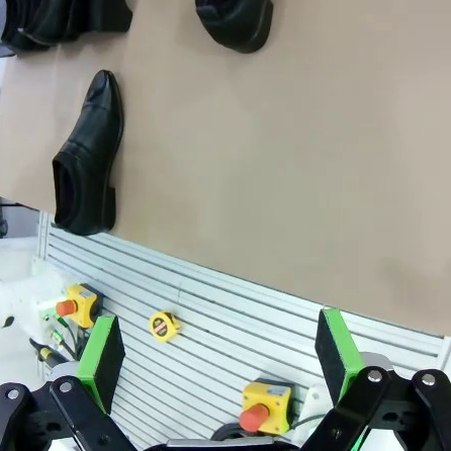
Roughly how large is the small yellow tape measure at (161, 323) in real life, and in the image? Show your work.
Actual size ≈ 5.6 cm
Opposite edges: (155, 314), (172, 337)
Apparent size = √((172 − 155)² + (337 − 314)²) = 29 px
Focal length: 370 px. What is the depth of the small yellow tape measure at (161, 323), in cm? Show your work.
Distance = focal length × actual size / apparent size = 370 × 5.6 / 29 = 71.4 cm
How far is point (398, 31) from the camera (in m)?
0.341
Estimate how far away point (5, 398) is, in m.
0.081
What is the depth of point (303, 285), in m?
0.420
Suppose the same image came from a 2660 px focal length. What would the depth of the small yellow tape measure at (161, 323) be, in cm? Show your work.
Distance = focal length × actual size / apparent size = 2660 × 5.6 / 29 = 513.7 cm
